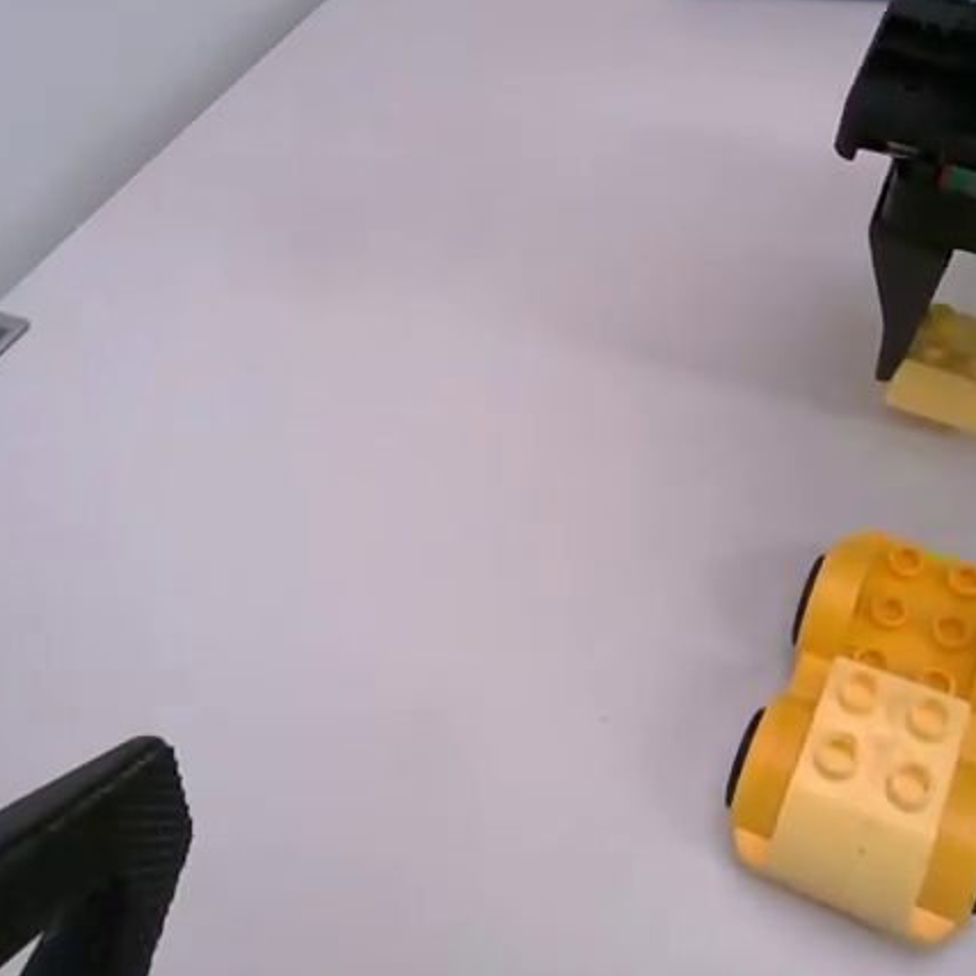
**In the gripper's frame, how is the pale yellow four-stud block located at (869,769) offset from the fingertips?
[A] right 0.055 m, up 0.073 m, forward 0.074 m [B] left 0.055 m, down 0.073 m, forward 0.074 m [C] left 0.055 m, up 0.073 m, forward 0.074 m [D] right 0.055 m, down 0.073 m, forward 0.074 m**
D

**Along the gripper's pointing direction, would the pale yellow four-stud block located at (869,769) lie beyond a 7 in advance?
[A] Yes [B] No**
B

